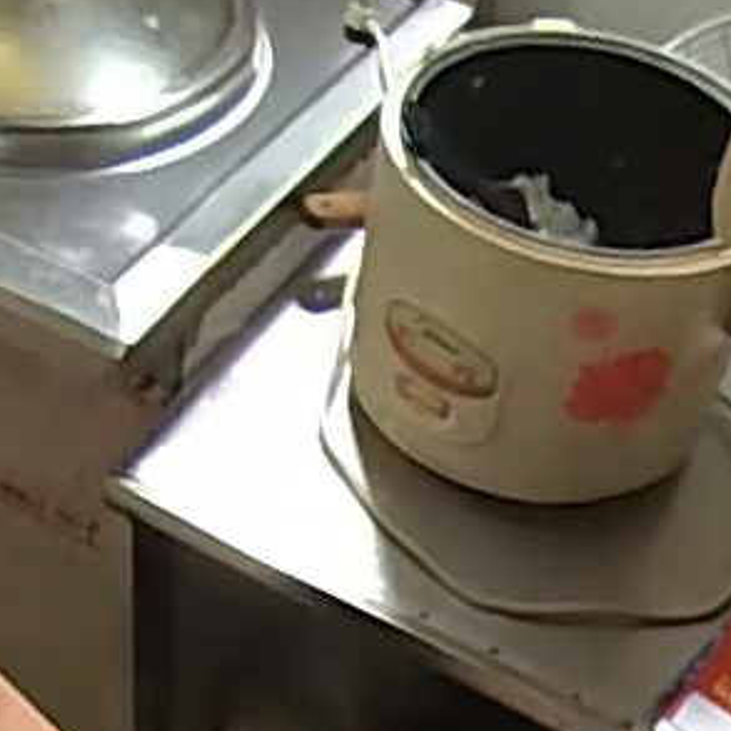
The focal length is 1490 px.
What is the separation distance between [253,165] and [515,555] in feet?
1.068

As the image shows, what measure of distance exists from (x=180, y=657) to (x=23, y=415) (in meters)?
0.217

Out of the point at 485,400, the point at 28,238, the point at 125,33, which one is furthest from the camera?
the point at 125,33

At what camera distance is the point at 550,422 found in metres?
0.891

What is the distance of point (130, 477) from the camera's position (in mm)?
938

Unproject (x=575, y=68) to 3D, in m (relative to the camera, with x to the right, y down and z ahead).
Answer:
(0.135, -0.191, 0.974)

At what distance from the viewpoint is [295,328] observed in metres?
1.075

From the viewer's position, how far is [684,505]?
96.8cm

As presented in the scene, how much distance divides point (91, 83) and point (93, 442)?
25.4 cm

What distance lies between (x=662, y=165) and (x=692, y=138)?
2.6 centimetres

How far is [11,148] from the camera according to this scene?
3.333 feet

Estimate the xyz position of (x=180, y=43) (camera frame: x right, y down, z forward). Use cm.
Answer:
(-13.7, -23.8, 111.5)

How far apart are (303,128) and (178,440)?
0.790 ft

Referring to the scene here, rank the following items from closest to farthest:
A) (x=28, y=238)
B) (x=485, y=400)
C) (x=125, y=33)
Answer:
(x=485, y=400), (x=28, y=238), (x=125, y=33)

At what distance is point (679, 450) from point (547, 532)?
0.342 ft

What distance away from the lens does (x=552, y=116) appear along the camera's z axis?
0.988 meters

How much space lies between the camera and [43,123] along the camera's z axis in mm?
1030

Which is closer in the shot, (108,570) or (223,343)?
(223,343)

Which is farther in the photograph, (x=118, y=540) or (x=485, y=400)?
(x=118, y=540)

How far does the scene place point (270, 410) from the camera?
100.4 cm

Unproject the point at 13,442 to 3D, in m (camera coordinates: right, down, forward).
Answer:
(-0.259, 0.057, 1.087)

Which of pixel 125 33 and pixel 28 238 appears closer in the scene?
pixel 28 238

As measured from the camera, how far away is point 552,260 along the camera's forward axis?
2.696ft
